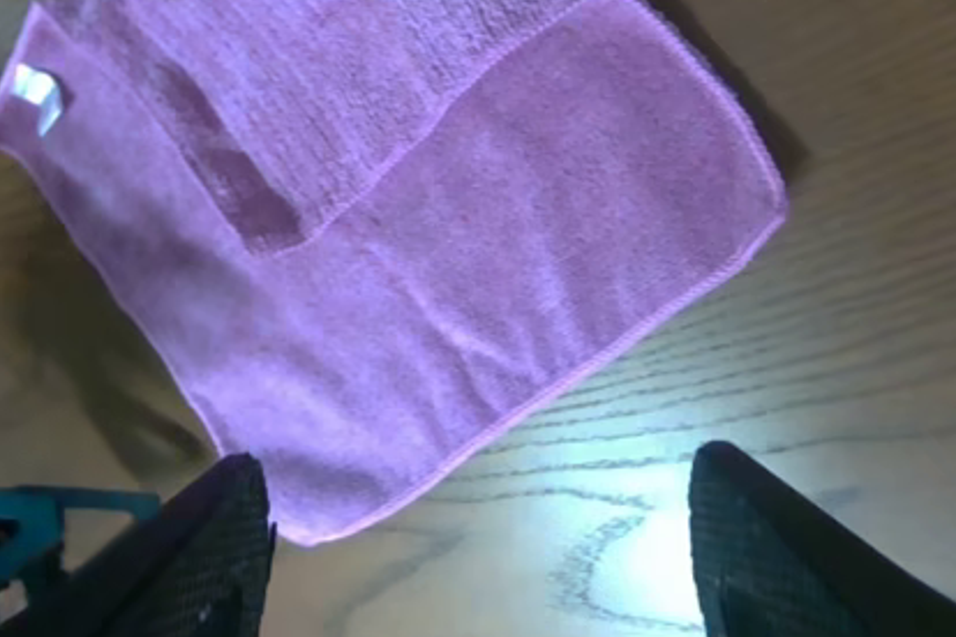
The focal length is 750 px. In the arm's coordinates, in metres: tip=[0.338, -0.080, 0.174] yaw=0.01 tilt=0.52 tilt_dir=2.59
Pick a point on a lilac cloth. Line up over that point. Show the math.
Lilac cloth: pixel (402, 171)
Where the gripper would land: (695, 257)
Gap right in the picture ≈ -0.117 m
Gap up in the picture ≈ 0.024 m
Picture right, in the arm's axes = (cos(yaw), sin(yaw)) = (cos(0.01), sin(0.01)) = (1.000, 0.010)
Picture up, in the arm's axes = (-sin(yaw), cos(yaw)) = (-0.010, 1.000)
Move = gap right · picture right + gap up · picture up = -0.117 · (1.000, 0.010) + 0.024 · (-0.010, 1.000) = (-0.117, 0.023) m
Goal = tip + move = (0.338, -0.080) + (-0.117, 0.023) = (0.221, -0.057) m
Distance to move = √((-0.117)² + 0.023²) = 0.119 m
Lined up to begin with (within 0.02 m)? 0.119 ≥ 0.02, so no
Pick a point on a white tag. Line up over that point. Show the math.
White tag: pixel (38, 91)
Where the gripper would land: (695, 257)
Gap right in the picture ≈ -0.331 m
Gap up in the picture ≈ 0.058 m
Picture right, in the arm's axes = (cos(yaw), sin(yaw)) = (cos(0.01), sin(0.01)) = (1.000, 0.010)
Picture up, in the arm's axes = (-sin(yaw), cos(yaw)) = (-0.010, 1.000)
Move = gap right · picture right + gap up · picture up = -0.331 · (1.000, 0.010) + 0.058 · (-0.010, 1.000) = (-0.332, 0.055) m
Goal = tip + move = (0.338, -0.080) + (-0.332, 0.055) = (0.006, -0.025) m
Distance to move = √((-0.332)² + 0.055²) = 0.337 m
Lined up to begin with (within 0.02 m)? 0.337 ≥ 0.02, so no
